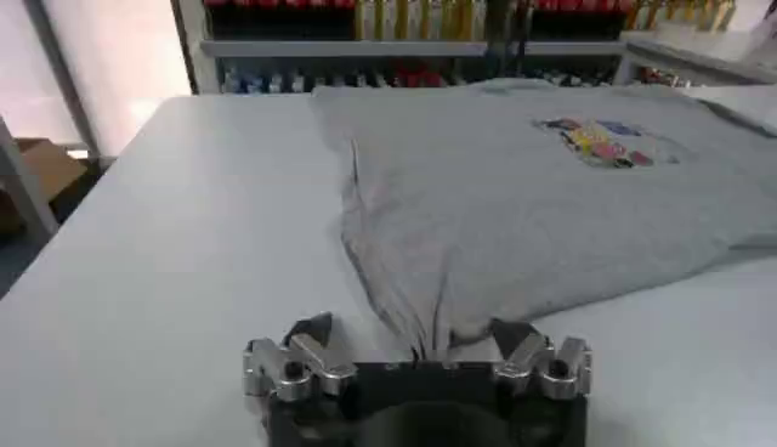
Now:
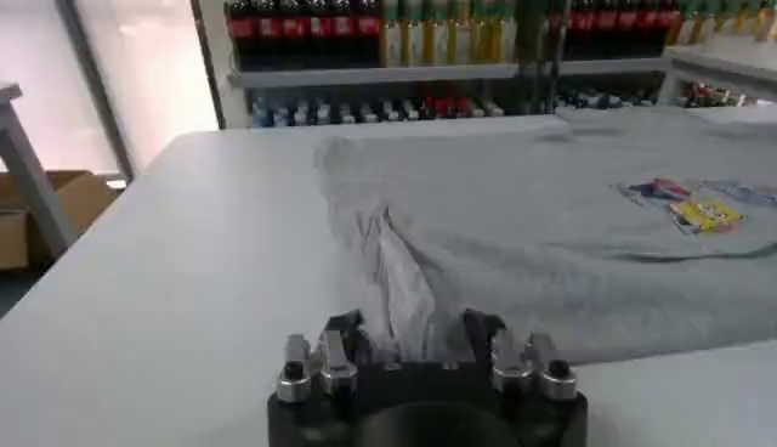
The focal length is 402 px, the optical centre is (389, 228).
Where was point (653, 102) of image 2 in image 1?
[610, 84]
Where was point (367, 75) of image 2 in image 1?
[341, 48]
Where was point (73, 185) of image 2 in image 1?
[31, 153]
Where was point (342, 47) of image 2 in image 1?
[317, 20]
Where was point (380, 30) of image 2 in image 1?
[355, 4]
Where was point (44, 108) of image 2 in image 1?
out of view
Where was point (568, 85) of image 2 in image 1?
[534, 65]
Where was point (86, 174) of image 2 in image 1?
[45, 142]
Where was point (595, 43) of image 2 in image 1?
[559, 25]
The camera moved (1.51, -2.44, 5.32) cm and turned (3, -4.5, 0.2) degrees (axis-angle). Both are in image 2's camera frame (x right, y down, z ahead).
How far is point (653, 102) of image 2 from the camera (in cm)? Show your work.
Same point in image 1: (610, 84)
Lens distortion: small
Without the rotation = (610, 84) rotated by (-3, 4.5, -0.2) degrees = (648, 100)
Disparity in x = 648 - 653 = -5 px, too small to triangulate
Depth ~ 142.5 cm
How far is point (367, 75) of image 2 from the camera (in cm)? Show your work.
Same point in image 1: (341, 48)
Lens distortion: small
Without the rotation = (341, 48) rotated by (-3, 4.5, -0.2) degrees = (373, 74)
Disparity in x = 373 - 367 = 6 px, too small to triangulate
Depth ~ 120.0 cm
